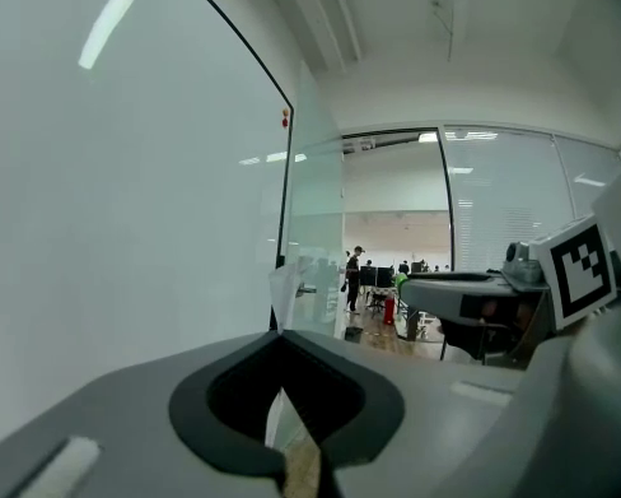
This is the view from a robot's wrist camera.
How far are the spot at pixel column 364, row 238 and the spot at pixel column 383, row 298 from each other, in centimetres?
149.0

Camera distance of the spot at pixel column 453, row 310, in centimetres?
14.4

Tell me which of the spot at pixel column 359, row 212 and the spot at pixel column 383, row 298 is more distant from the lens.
spot at pixel column 383, row 298

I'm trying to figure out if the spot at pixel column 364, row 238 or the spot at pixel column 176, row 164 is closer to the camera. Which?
spot at pixel column 176, row 164

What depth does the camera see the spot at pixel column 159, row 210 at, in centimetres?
22.9

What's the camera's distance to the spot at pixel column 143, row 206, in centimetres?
20.3

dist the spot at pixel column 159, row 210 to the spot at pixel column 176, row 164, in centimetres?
8.2

